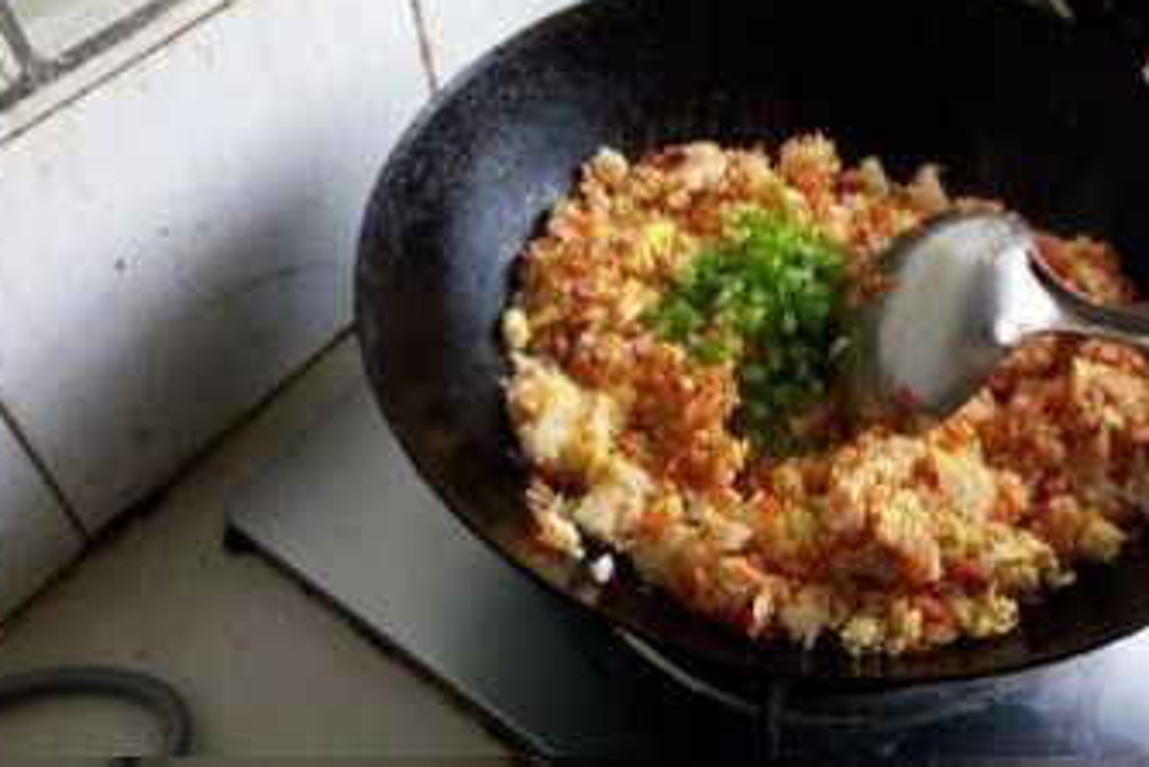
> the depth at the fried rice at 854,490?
63.1 centimetres
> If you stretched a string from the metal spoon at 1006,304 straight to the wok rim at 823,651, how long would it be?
14.0 centimetres
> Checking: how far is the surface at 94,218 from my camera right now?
61.0 centimetres
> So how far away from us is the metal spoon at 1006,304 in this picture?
66.7 centimetres
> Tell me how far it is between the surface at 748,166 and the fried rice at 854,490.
16.3 centimetres
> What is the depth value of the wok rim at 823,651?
59.4 centimetres
